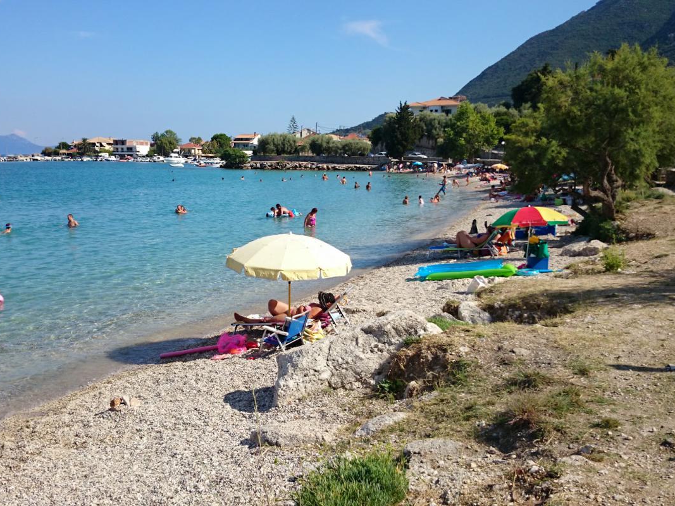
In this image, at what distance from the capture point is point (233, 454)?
243 inches

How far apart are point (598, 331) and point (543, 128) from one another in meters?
12.5

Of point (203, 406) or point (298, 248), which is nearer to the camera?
point (203, 406)

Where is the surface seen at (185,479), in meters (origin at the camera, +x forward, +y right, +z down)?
(5.77, -1.46, 2.17)

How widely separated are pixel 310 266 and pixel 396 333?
2.53 metres

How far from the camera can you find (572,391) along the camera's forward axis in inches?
233

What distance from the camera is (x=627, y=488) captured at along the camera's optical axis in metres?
4.38

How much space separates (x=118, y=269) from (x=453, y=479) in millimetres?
17109

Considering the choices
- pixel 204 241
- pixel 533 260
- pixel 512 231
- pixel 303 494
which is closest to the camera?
pixel 303 494

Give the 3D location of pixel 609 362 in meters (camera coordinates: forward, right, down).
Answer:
(6.65, 2.95, 1.19)

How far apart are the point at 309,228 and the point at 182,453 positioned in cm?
2378

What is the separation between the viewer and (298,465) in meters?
5.52

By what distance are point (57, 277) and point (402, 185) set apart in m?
48.4

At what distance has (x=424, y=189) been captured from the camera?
57930 mm

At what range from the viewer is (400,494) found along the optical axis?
4.61 m

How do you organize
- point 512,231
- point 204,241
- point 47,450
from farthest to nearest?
point 204,241 → point 512,231 → point 47,450

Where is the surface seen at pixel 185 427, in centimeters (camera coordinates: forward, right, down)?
(744, -189, 216)

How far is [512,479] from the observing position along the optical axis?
4710mm

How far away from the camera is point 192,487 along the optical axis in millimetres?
5536

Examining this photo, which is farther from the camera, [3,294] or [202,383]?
[3,294]

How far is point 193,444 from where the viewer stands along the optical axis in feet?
22.2

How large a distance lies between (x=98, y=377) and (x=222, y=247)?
14336 mm

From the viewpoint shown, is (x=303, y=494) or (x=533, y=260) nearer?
(x=303, y=494)
